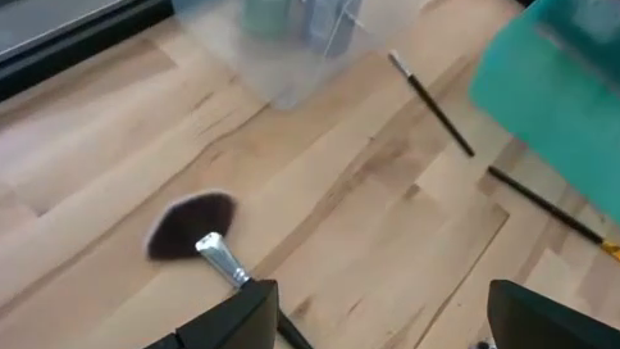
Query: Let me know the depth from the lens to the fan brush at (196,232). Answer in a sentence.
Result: The fan brush at (196,232) is at a depth of 30 centimeters.
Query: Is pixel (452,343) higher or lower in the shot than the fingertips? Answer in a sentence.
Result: Pixel (452,343) is lower in the shot.
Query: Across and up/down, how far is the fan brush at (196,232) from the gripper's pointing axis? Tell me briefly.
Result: Move the gripper 12 centimeters left and 6 centimeters down.
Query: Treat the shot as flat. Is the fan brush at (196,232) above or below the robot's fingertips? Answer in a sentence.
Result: In the shot, the fan brush at (196,232) is above the robot's fingertips.
